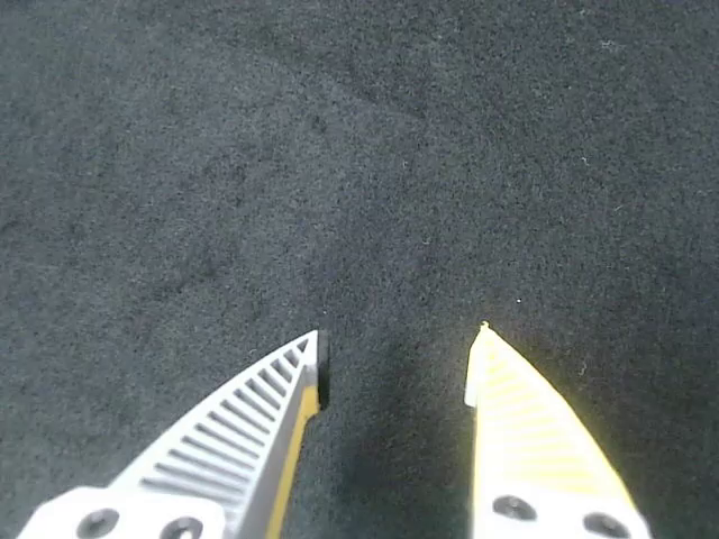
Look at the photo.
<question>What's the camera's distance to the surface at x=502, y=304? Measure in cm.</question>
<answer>15.6</answer>
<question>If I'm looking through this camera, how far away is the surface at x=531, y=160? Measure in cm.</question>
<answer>17.0</answer>
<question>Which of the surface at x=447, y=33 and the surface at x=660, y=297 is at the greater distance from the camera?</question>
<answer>surface at x=447, y=33</answer>
